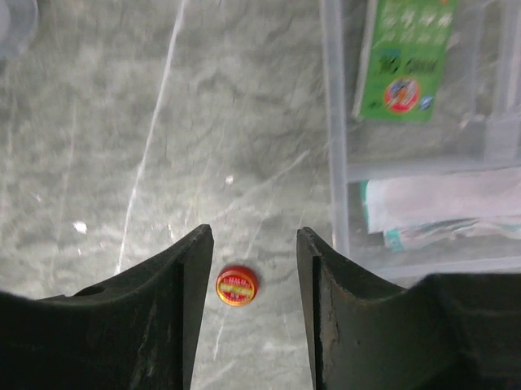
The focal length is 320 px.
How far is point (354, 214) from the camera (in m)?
0.184
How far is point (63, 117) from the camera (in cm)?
17.3
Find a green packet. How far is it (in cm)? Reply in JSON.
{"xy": [408, 32], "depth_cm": 13.2}
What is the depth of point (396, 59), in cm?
13.6
